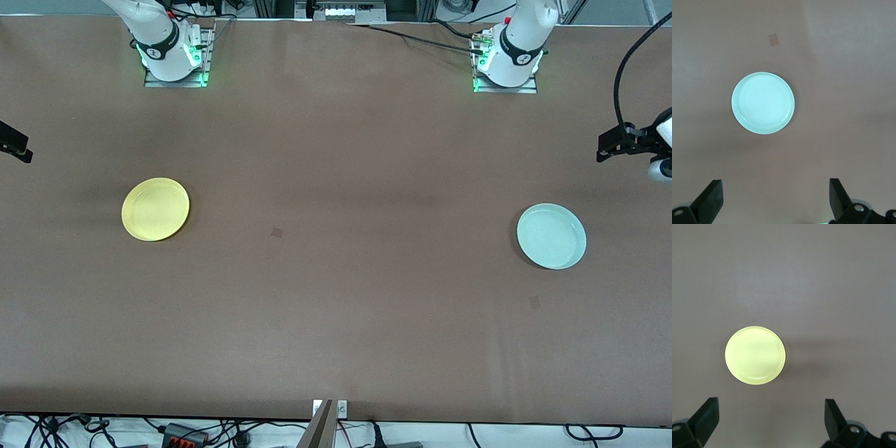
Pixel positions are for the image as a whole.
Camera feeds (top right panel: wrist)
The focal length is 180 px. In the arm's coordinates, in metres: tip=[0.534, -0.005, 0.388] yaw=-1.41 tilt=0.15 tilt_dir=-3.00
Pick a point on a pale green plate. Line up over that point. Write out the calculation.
Pale green plate: pixel (763, 102)
Where the gripper would land: (785, 103)
Error right in the image ≈ -0.066 m
Error up in the image ≈ 0.003 m
Image right, in the arm's axes = (cos(yaw), sin(yaw)) = (cos(-1.41), sin(-1.41)) = (0.160, -0.987)
Image up, in the arm's axes = (-sin(yaw), cos(yaw)) = (0.987, 0.160)
Move = error right × image right + error up × image up = -0.066 × (0.160, -0.987) + 0.003 × (0.987, 0.160) = (-0.008, 0.066) m
Goal = tip + move = (0.534, -0.005) + (-0.008, 0.066) = (0.526, 0.061) m
Distance to move = √((-0.008)² + 0.066²) = 0.066 m
Lined up before moving (within 0.02 m)? 0.066 ≥ 0.02, so no
